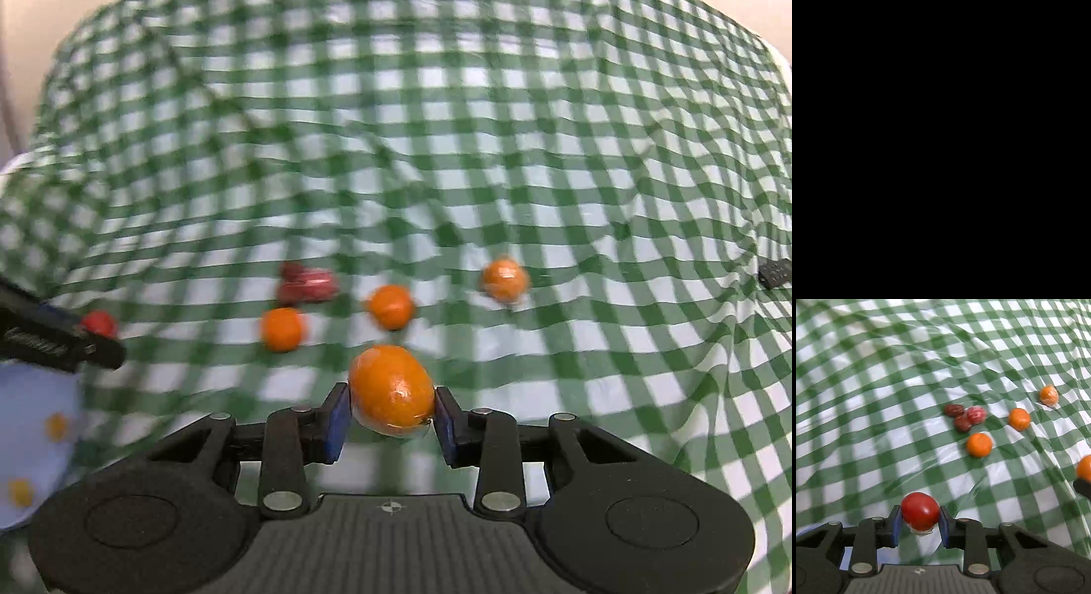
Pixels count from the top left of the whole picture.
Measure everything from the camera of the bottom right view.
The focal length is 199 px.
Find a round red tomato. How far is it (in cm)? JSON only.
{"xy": [920, 511], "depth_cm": 13.9}
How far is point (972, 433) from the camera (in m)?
0.304
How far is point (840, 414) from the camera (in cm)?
35.3
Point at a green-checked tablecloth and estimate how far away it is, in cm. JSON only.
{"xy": [847, 417], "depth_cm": 34.6}
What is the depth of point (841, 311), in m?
0.286
